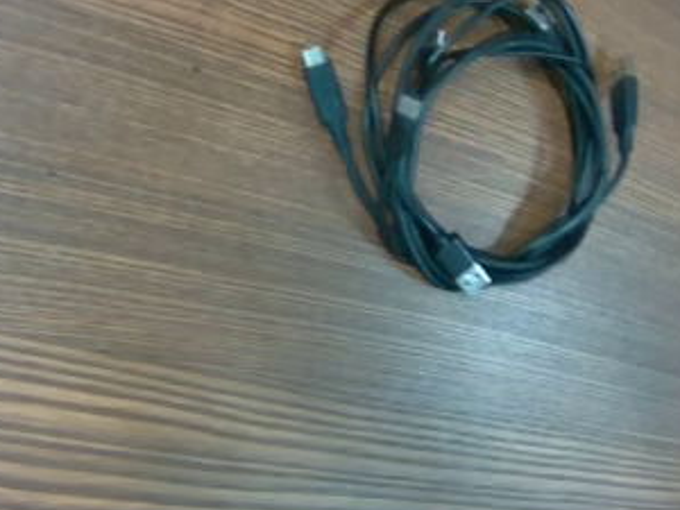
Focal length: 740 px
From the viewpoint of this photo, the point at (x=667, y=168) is 39.2 centimeters away.
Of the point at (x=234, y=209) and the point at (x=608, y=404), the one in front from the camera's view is the point at (x=234, y=209).
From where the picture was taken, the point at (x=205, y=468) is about 29.5 centimeters away.
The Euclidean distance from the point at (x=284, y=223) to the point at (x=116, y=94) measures 8.0 centimeters.
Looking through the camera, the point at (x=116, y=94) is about 26.7 centimeters away.
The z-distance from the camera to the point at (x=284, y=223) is 30.0 centimeters.
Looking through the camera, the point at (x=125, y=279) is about 27.5 centimeters away.
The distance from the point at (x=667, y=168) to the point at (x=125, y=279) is 28.6 centimeters.
